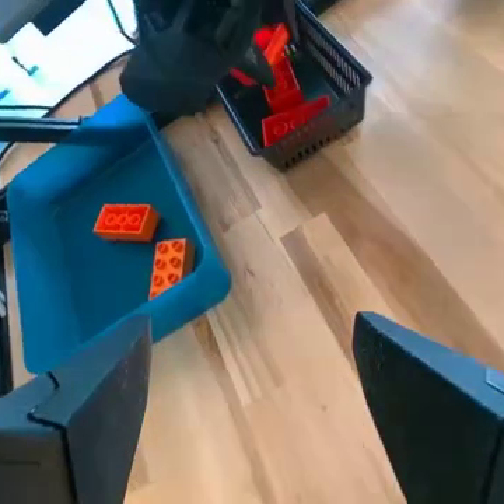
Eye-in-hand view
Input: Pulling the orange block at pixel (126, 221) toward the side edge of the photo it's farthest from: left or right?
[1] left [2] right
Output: [2]
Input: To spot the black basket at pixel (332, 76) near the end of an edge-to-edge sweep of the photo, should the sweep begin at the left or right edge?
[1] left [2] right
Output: [1]
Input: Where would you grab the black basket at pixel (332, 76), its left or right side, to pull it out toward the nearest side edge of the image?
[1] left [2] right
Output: [2]
